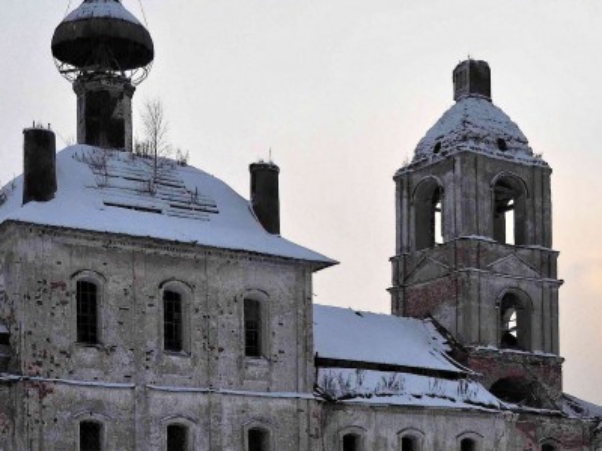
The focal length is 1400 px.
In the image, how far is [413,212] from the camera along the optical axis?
39378 mm

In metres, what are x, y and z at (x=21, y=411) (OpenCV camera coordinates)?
(-5.39, 3.60, 27.67)

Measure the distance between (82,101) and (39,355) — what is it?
25.6ft

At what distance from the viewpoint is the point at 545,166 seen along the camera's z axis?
3917 centimetres

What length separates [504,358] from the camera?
37.0 m

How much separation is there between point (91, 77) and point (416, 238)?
35.0 feet

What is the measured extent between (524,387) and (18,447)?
15.3 meters

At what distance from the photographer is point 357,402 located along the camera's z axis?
32.3 metres

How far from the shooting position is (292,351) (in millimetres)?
31488

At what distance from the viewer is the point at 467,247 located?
3724 centimetres

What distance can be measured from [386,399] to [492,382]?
5045mm

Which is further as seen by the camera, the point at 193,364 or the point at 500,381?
the point at 500,381

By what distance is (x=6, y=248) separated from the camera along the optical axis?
2913 centimetres

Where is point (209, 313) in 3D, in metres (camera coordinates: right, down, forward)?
(-1.95, 1.90, 30.50)

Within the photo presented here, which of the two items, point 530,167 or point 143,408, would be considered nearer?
point 143,408

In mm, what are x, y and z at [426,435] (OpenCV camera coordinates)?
(2993, 5008, 33338)

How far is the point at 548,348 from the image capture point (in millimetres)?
38052

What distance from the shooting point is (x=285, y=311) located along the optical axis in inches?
1245

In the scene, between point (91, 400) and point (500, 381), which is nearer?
point (91, 400)

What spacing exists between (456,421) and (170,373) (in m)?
7.89

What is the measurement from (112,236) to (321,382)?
6256 mm
